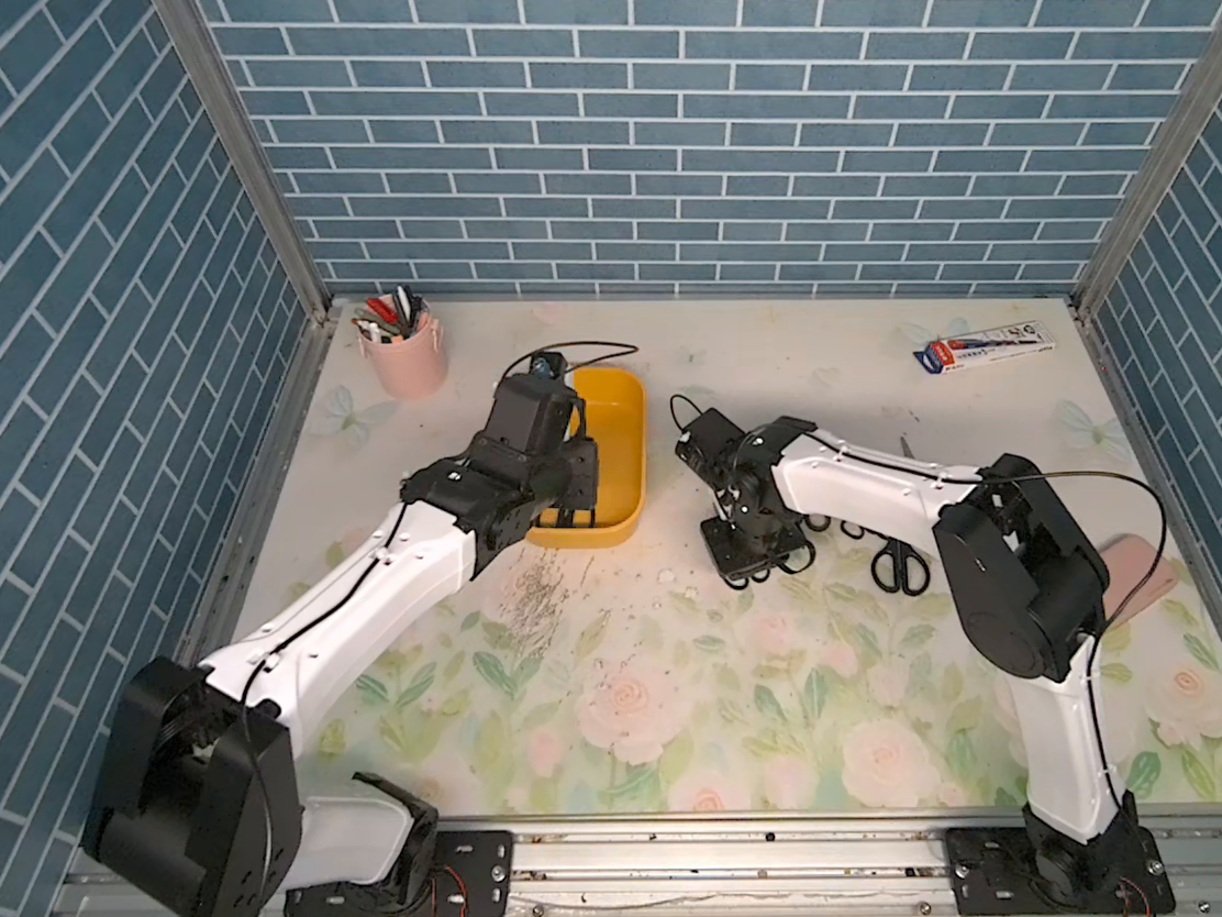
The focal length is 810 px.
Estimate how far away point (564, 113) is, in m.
1.03
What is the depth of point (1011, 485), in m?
0.56
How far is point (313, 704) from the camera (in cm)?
45.6
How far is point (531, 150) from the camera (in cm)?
107.0
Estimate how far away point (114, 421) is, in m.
0.82
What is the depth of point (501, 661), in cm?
88.3
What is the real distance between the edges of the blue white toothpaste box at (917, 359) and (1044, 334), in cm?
19.5
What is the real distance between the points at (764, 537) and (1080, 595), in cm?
32.8
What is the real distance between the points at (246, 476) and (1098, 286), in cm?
126.1
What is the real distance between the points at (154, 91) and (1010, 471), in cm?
94.6
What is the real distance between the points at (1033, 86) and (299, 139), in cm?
93.6
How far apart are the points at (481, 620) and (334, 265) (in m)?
0.62
